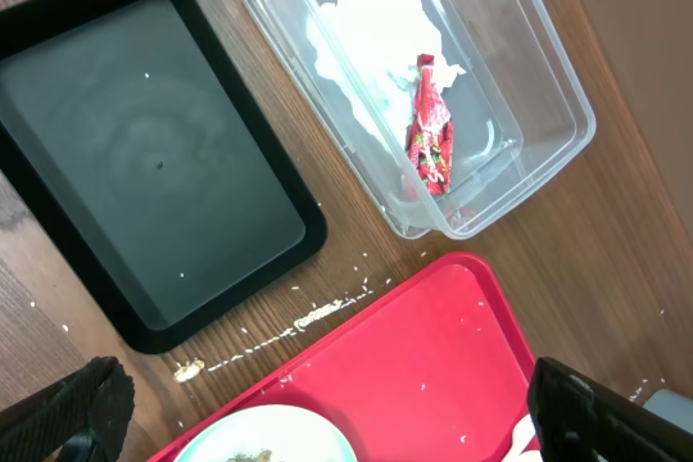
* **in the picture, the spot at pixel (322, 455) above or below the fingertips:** Below.
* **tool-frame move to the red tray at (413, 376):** 87 mm to the right, then 252 mm down, then 250 mm forward.
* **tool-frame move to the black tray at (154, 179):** 150 mm to the left, then 44 mm down, then 269 mm forward.
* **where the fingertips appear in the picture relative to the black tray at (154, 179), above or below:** Below.
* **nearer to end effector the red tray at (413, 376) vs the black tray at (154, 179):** The black tray.
